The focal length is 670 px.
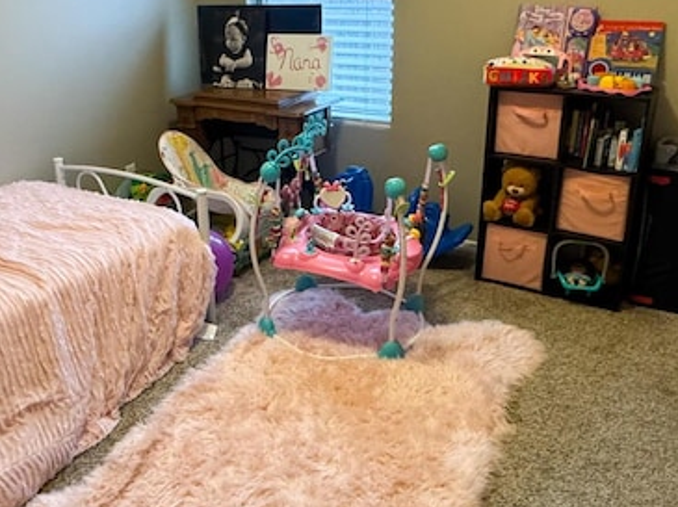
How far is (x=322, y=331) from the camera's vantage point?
8.88 feet

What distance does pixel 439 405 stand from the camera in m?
2.28

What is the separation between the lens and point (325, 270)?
98.7 inches

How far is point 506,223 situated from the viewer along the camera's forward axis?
3.12 meters

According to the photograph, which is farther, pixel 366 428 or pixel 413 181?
pixel 413 181

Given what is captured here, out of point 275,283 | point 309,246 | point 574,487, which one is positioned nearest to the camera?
point 574,487

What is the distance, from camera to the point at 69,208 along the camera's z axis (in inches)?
97.8

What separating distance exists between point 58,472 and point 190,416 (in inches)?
16.7

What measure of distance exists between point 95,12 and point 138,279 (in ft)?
5.11

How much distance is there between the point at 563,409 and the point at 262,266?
157cm

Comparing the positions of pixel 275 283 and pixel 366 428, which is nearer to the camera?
pixel 366 428

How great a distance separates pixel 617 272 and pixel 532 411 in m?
0.95

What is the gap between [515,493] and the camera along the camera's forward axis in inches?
78.2

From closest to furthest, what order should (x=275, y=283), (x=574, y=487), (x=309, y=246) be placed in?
(x=574, y=487) → (x=309, y=246) → (x=275, y=283)

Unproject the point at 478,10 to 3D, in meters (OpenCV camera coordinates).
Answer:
(0.64, -1.13, 3.11)

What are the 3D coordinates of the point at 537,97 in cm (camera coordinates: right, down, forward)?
(82, -66, 286)

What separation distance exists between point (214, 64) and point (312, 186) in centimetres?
114

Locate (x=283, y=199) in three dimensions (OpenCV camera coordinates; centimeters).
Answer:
(-23, -22, 272)

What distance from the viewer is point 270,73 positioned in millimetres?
3451

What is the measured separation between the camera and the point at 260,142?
12.4ft

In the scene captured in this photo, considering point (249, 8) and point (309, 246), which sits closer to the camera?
point (309, 246)

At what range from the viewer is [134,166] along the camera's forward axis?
3.48 meters

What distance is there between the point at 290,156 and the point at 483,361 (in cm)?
105
